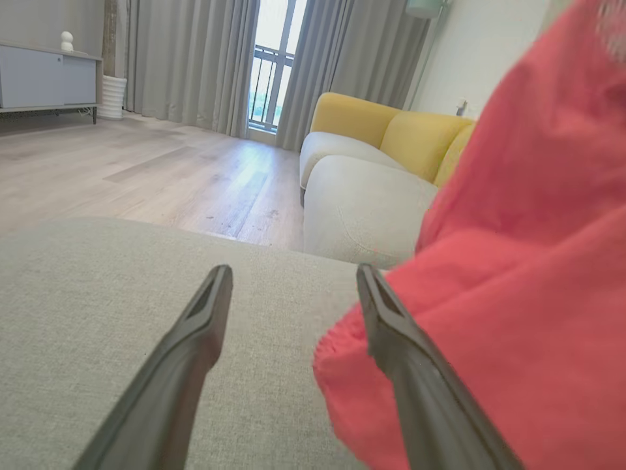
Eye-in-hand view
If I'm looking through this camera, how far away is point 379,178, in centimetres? 117.0
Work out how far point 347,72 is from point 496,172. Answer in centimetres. 367.7
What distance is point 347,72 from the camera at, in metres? 3.435
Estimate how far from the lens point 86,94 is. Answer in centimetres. 228.5
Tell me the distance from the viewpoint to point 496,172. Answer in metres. 0.173
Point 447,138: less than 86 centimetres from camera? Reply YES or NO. NO
